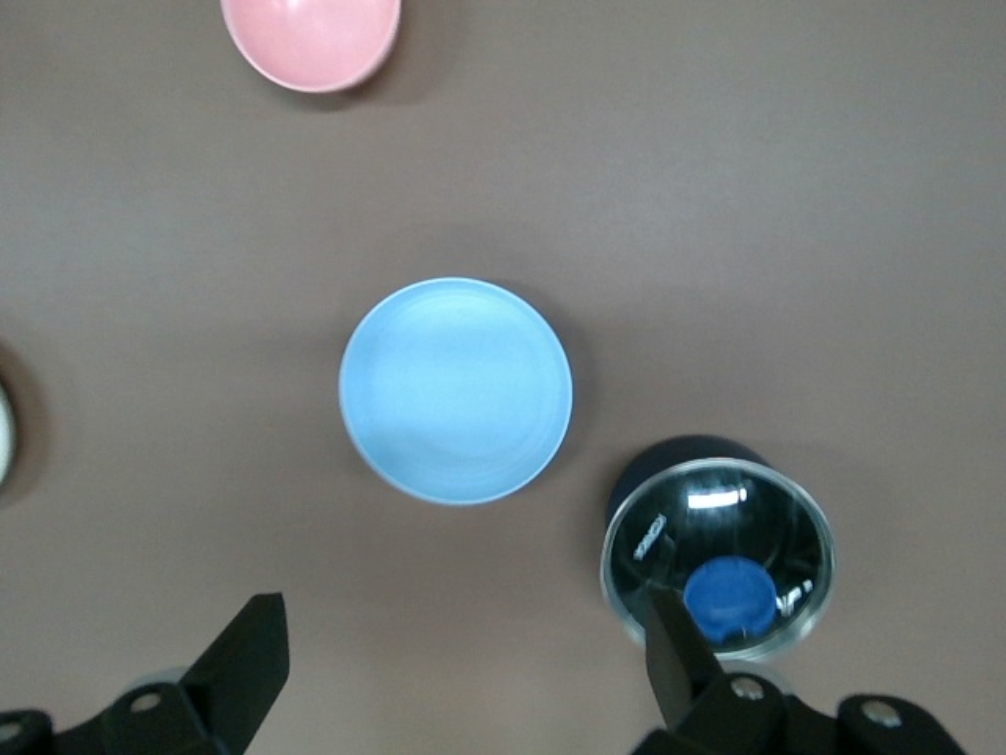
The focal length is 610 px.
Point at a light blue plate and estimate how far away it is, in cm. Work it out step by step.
Pixel: (456, 381)
Edge pixels: (340, 391), (571, 391)
Span in pixels = 571 - 340 = 231 px
Physical span ~ 20.2 cm
Distance = focal length * physical span / span in pixels = 610 * 20.2 / 231 = 53.3 cm
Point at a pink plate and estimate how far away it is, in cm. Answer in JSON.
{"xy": [312, 46], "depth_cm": 49.4}
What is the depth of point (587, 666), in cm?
58.2
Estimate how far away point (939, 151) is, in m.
0.465
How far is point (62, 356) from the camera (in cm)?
58.5
